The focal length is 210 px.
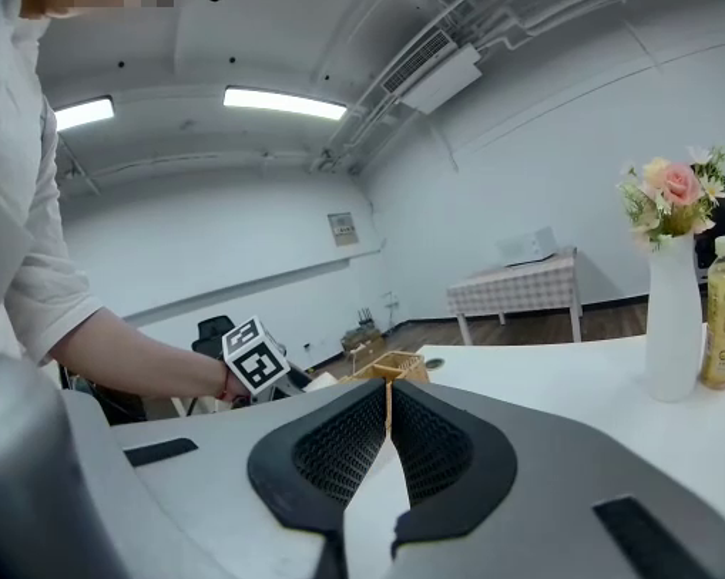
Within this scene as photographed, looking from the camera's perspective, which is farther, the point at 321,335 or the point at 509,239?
the point at 321,335

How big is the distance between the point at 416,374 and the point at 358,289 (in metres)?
2.988

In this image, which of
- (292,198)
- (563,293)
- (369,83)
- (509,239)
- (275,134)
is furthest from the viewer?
(292,198)

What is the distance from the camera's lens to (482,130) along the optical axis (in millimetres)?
1834

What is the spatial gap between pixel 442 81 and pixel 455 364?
2.625 metres

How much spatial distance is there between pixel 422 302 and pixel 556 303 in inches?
91.70

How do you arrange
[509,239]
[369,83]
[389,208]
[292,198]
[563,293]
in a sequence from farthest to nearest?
[389,208], [292,198], [369,83], [509,239], [563,293]

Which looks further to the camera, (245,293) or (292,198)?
(292,198)

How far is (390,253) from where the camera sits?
11.769ft

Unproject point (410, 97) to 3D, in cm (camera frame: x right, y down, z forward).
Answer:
(46.8, -207.1, 176.3)

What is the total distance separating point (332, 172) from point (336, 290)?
6.523 feet

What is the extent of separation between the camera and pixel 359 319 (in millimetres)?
3376

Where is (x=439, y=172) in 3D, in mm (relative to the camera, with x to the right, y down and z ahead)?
(985, -1531, 2452)

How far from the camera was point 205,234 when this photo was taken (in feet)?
7.604

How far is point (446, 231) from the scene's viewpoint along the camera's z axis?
104.11 inches

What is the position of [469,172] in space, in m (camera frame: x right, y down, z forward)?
(1.255, -1.392, 2.144)

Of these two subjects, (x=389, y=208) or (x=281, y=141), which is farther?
(x=389, y=208)

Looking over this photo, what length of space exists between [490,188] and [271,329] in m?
3.168

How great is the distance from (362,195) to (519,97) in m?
2.778

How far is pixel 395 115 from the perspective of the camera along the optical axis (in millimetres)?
2475

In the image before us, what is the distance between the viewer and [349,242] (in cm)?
339.1

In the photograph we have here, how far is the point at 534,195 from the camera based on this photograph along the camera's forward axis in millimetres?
1664

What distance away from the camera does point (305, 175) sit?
10.089ft
